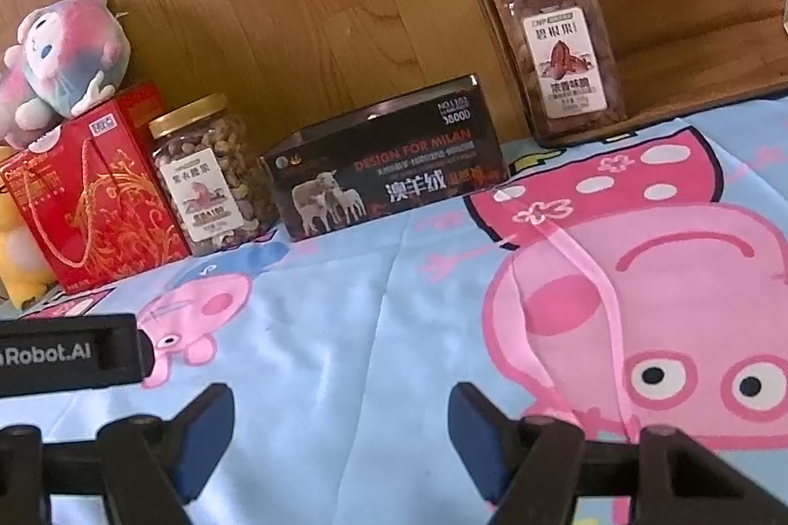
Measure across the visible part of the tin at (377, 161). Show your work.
True span ≈ 19.1 cm
Edge pixels: (275, 192), (493, 126)
Span in the image = sqrt((493 - 275)^2 + (192 - 126)^2) = 228 px
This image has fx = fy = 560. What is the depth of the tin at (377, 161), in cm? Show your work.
Depth = focal length * true span / span in the image = 560 * 19.1 / 228 = 46.9 cm
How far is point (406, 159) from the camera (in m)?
0.44
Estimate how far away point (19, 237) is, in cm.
63.7
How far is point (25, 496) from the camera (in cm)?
6.2
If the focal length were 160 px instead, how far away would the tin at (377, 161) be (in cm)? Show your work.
Depth = focal length * true span / span in the image = 160 * 19.1 / 228 = 13.4 cm
